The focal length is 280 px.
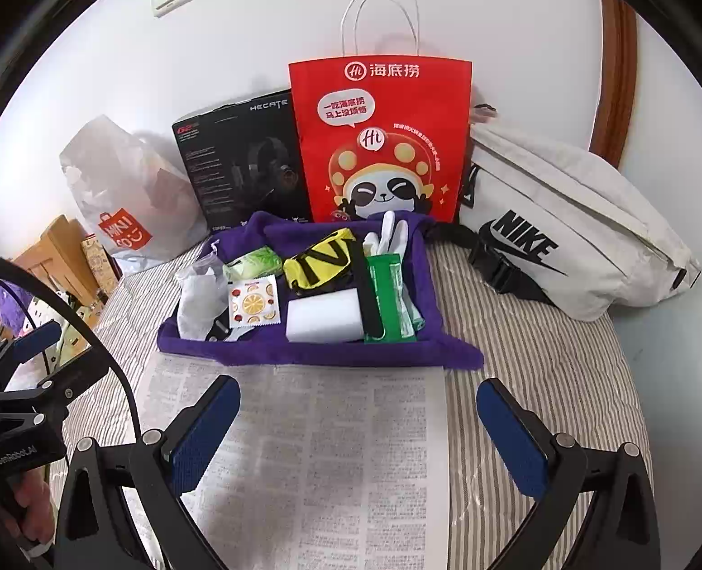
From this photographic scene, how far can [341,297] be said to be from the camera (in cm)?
30.2

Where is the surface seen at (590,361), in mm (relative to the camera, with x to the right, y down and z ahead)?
(310, 95, 251)

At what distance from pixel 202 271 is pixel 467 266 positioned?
0.39m

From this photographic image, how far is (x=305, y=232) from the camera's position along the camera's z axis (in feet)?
1.35

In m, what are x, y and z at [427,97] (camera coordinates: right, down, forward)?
(0.093, -0.238, 0.285)

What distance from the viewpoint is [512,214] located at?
0.31 metres

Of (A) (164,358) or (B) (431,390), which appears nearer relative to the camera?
(B) (431,390)

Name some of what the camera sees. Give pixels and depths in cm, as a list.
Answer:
- white Nike bag [579, 226]: 24.0 cm

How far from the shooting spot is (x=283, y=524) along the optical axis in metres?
0.18

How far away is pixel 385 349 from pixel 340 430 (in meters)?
0.09

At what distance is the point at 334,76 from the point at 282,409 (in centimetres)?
39.3

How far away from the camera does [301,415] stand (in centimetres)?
25.4

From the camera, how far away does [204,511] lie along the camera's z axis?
179 millimetres

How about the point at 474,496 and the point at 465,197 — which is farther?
the point at 465,197

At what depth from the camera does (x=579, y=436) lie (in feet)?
0.63

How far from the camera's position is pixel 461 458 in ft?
0.69

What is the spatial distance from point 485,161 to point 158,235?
1.756 feet

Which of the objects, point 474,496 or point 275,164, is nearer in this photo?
point 474,496
